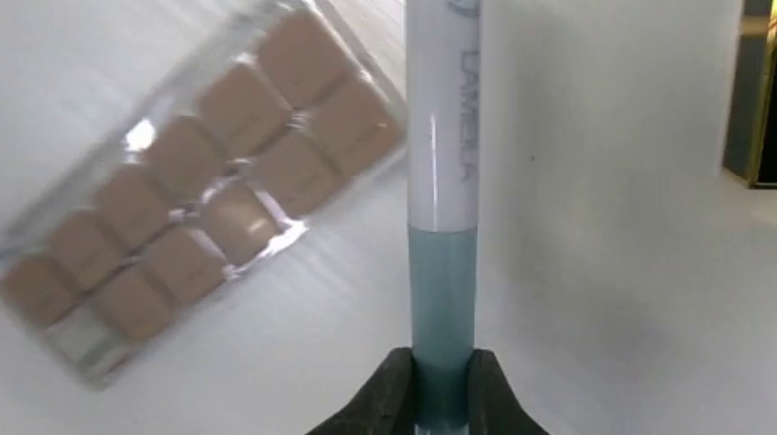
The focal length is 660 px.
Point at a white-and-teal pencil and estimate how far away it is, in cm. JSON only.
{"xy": [438, 133], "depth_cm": 11.6}
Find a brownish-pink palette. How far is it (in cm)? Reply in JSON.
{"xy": [194, 200], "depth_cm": 17.6}
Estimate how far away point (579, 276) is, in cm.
18.8
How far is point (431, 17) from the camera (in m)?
0.109
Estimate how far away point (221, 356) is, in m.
0.204
